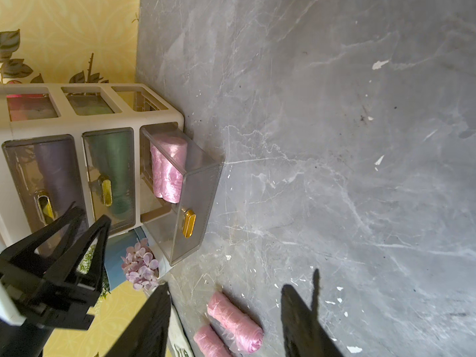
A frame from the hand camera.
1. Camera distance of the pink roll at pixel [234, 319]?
34.7 centimetres
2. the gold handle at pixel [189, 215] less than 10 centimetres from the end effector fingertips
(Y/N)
N
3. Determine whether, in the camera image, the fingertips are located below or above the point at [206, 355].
Above
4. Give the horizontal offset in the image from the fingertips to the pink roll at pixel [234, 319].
Right 2.0 centimetres
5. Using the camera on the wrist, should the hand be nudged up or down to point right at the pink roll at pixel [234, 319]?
Down
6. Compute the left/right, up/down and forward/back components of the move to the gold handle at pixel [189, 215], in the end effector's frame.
Left 4.5 centimetres, down 11.2 centimetres and forward 19.8 centimetres
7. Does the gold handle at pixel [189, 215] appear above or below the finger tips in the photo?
Above
